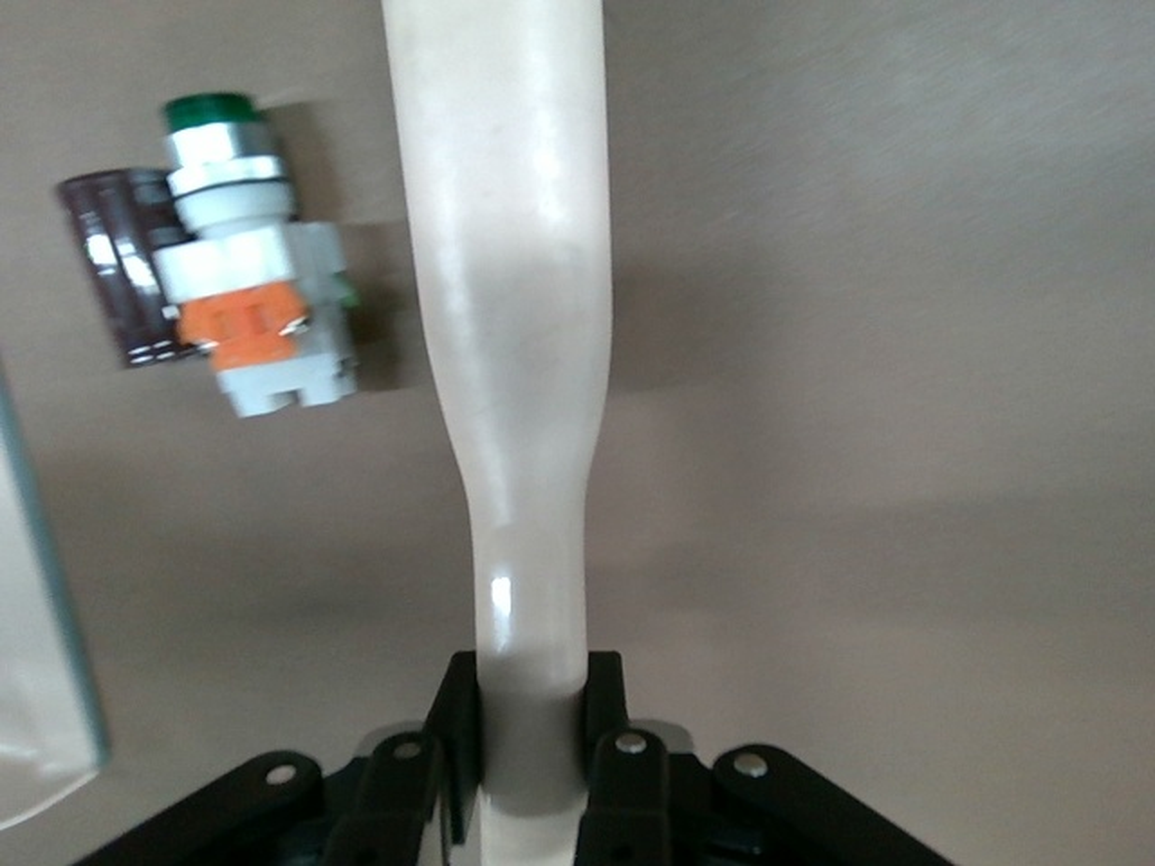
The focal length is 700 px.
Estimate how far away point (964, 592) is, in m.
0.202
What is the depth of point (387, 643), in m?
0.239
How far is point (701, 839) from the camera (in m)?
0.106
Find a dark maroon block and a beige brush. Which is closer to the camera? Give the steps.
Dark maroon block: pixel (116, 267), depth ~ 19.0 cm
Beige brush: pixel (515, 271), depth ~ 12.9 cm
Comparison: 12.9 < 19.0
Answer: beige brush
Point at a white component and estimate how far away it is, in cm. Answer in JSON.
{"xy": [244, 289], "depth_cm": 18.2}
